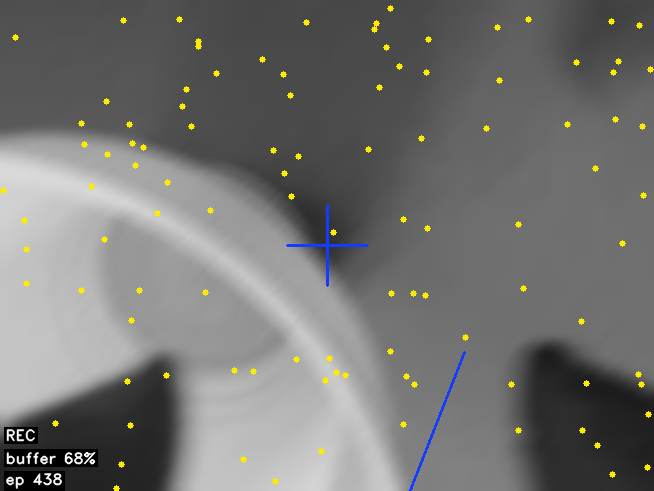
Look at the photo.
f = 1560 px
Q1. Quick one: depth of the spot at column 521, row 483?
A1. 0.223 m

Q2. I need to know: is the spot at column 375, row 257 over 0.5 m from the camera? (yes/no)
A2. no

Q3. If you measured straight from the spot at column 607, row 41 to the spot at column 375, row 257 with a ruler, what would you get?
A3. 0.043 m

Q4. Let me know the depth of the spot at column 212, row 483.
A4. 0.212 m

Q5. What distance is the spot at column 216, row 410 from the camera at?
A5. 0.221 m

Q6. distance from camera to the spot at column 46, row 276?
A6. 0.211 m

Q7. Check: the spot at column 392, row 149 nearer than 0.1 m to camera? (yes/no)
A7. no

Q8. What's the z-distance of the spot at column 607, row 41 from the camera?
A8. 0.199 m

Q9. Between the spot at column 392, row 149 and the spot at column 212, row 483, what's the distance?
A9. 0.051 m

